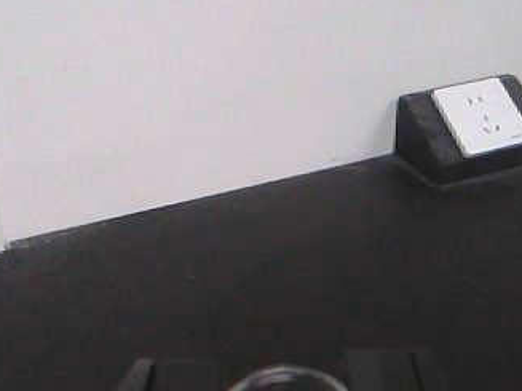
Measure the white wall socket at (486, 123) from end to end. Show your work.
True size: about 8.4 cm
Opposite edges: (463, 83), (500, 148)
Apparent size = sqrt((500 - 463)^2 + (148 - 83)^2) = 75 px
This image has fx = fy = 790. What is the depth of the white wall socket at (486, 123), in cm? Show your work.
Distance from the camera = focal length * true size / apparent size = 790 * 8.4 / 75 = 88.5 cm
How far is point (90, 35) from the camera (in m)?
0.673
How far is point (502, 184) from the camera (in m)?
0.809
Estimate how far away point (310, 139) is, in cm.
82.2
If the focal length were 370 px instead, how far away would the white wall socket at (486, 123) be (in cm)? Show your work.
Distance from the camera = focal length * true size / apparent size = 370 * 8.4 / 75 = 41.4 cm
